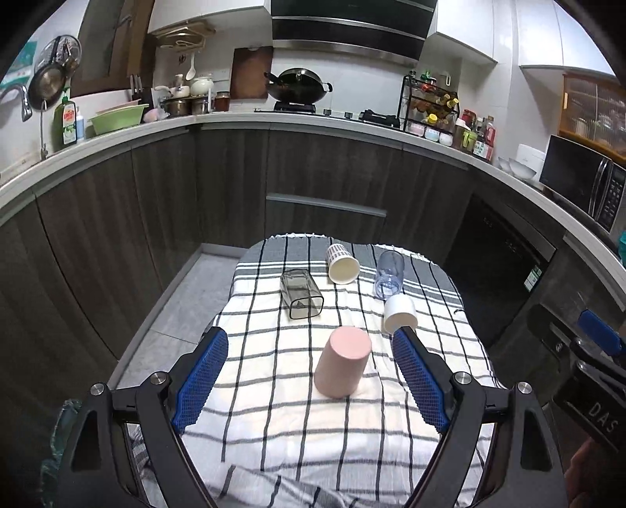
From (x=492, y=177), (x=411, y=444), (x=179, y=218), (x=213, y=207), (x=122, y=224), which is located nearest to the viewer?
(x=411, y=444)

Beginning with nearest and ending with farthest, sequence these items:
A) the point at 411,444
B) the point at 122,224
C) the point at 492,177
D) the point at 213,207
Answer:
the point at 411,444
the point at 122,224
the point at 492,177
the point at 213,207

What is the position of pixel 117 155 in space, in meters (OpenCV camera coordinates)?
(-0.610, -0.348, 0.520)

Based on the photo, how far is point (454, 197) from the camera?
100.7 centimetres

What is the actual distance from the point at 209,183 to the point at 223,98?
62.7cm

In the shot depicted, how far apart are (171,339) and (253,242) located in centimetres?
67.1

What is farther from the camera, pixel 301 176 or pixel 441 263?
pixel 441 263

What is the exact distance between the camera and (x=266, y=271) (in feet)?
1.87

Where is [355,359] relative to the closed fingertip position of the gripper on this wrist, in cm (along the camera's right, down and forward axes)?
(5.7, 8.4, 15.2)

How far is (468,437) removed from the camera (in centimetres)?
4.4

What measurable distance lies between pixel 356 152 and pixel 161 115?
1142 millimetres

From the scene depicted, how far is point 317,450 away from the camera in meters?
0.26

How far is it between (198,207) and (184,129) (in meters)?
0.46

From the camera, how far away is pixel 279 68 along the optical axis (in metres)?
1.16

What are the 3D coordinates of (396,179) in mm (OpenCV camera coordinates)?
(400, -395, 1013)

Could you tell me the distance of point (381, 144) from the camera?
926mm

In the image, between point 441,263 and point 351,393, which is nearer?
point 351,393

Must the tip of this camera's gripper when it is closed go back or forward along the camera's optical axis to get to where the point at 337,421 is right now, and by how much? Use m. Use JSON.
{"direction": "forward", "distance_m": 0.170}

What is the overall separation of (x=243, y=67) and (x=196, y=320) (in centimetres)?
156.4

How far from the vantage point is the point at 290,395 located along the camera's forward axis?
0.33m

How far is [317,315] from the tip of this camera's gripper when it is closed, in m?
0.35

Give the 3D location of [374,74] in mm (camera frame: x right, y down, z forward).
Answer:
(406, -1205, 1126)

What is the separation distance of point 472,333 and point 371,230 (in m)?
0.80

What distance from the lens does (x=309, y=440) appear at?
27.3 centimetres

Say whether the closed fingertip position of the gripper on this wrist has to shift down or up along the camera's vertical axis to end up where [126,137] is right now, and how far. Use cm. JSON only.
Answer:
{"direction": "up", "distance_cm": 44.1}

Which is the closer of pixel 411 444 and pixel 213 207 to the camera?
pixel 411 444

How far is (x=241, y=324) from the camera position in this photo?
17.00 inches
